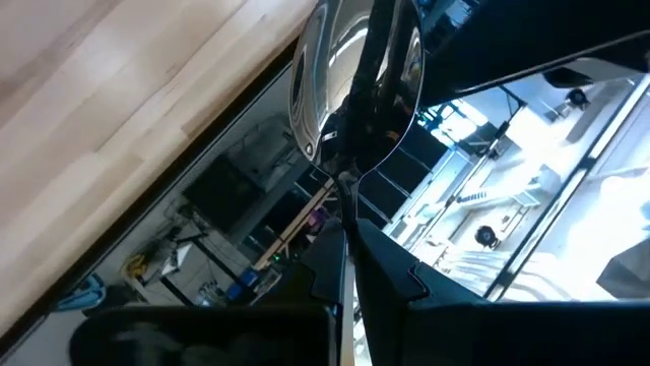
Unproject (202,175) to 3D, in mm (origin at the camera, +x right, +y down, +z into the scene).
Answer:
(-964, -43, 2634)

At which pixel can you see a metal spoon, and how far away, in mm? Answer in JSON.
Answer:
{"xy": [354, 82], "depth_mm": 101}

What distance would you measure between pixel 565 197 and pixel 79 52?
3168 mm

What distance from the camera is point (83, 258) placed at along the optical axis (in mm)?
414

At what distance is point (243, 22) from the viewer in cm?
36.1

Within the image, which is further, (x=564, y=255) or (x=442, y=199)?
(x=442, y=199)

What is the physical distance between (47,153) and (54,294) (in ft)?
0.781

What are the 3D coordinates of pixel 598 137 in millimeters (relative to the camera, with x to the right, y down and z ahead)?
(2299, -358, 2730)

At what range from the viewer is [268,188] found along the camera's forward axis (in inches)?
112.12

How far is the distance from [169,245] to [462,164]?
3636 millimetres

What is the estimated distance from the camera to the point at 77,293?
1.398 feet

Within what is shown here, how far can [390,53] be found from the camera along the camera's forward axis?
9.8 centimetres

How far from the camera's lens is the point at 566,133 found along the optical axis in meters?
3.923

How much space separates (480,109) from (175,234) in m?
3.796

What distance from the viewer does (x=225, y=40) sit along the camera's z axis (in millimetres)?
357

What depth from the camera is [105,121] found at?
295 mm

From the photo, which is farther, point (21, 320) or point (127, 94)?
point (21, 320)
